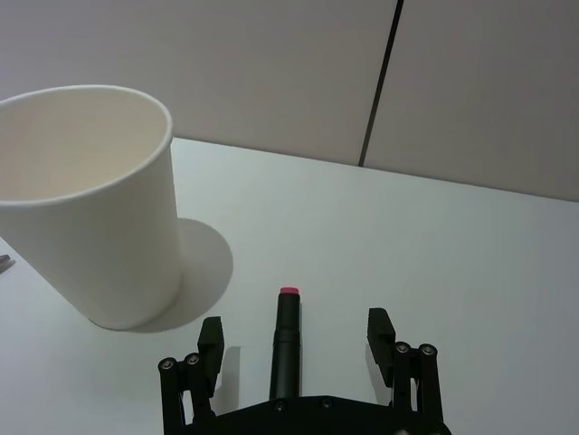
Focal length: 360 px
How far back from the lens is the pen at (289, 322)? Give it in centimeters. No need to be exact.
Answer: 21 centimeters
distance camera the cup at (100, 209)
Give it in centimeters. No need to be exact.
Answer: 15 centimeters
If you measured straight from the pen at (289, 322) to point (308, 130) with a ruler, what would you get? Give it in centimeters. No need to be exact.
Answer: 20 centimeters
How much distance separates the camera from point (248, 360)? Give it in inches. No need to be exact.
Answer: 9 inches
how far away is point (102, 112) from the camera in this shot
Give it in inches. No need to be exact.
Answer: 8 inches
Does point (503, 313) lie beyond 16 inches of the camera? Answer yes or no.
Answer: no
